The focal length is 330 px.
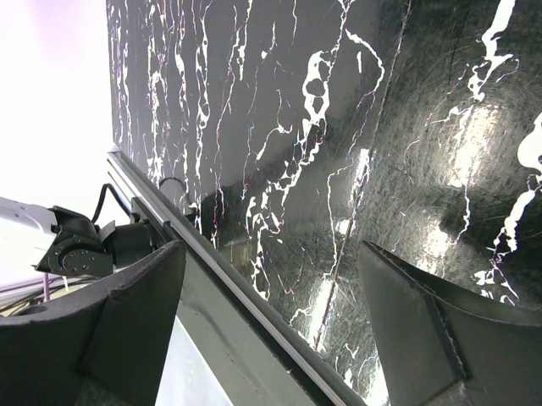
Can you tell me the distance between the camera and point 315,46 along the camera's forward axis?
0.20 metres

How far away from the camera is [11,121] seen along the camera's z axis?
585 mm

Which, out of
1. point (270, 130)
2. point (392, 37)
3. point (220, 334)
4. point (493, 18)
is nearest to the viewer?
point (493, 18)

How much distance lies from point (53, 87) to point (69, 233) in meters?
0.36

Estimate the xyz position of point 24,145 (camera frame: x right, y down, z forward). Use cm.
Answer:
(-46.7, -11.4, 61.2)

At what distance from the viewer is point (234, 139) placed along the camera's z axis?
0.966ft

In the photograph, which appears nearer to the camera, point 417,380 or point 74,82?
point 417,380

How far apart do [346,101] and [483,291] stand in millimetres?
120

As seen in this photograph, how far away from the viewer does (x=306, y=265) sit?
0.24 metres

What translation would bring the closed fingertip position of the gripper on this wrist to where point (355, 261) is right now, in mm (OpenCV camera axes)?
(51, 15, 55)

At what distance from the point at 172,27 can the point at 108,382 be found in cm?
37.9

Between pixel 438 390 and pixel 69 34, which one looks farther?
pixel 69 34

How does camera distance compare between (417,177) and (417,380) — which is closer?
(417,380)

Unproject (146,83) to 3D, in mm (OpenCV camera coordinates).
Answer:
(-178, -171, 457)

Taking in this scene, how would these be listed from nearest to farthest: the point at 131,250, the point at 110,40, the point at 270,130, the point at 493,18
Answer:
the point at 493,18, the point at 270,130, the point at 131,250, the point at 110,40

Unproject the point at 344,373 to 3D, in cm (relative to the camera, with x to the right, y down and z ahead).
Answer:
(4.8, 11.4, 22.6)

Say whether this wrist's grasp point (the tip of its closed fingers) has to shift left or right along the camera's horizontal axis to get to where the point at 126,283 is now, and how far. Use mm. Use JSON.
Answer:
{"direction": "left", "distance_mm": 41}

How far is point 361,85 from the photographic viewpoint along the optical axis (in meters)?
0.18

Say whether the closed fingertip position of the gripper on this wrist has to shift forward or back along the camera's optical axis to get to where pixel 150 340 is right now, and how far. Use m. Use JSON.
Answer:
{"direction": "back", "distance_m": 0.041}

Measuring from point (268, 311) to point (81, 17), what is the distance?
61.3cm

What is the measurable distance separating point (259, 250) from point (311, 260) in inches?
2.54

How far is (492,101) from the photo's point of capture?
5.26 inches

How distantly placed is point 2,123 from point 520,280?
2.467ft

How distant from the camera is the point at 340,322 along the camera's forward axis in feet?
0.73

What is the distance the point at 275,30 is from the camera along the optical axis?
0.758 ft

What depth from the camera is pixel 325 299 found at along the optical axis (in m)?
0.23

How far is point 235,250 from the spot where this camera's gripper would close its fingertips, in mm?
178
